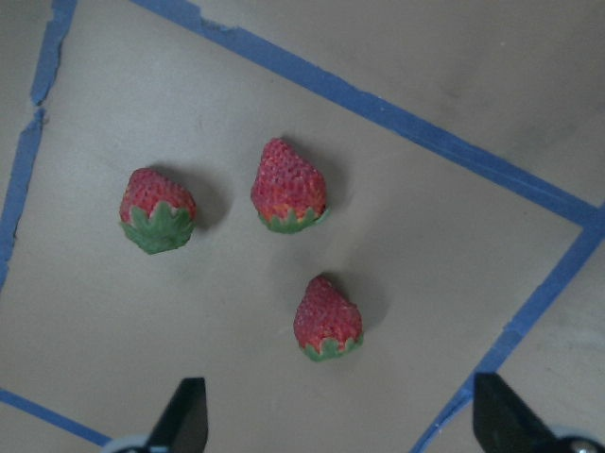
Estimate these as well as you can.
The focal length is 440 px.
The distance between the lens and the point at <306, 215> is 17 cm.
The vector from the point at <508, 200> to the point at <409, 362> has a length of 9 cm.
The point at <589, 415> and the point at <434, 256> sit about 12 cm from each other.
